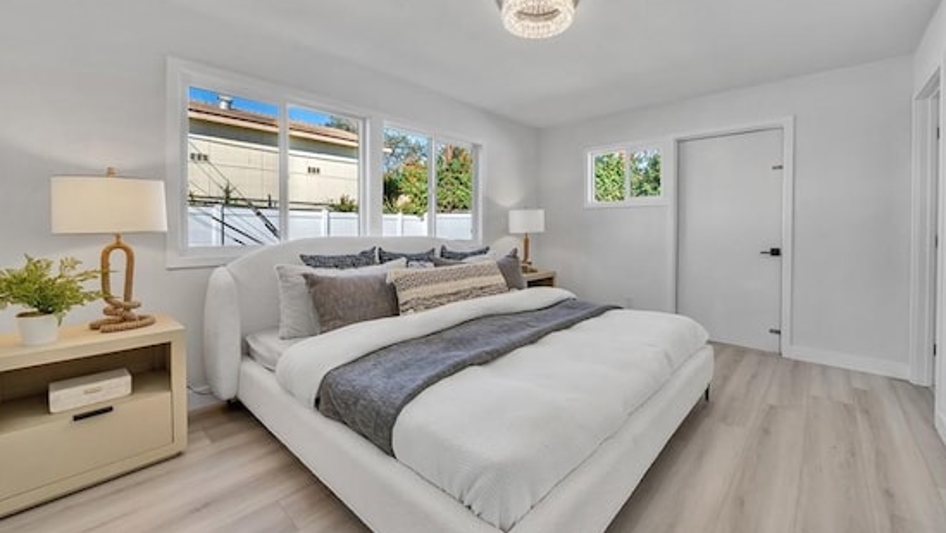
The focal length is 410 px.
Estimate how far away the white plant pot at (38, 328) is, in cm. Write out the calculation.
Edge pixels: (17, 327), (60, 327)
True span ≈ 17.2 cm
Apparent span = 60 - 17 = 43 px
Depth = focal length * true span / apparent span = 410 * 17.2 / 43 = 164.0 cm
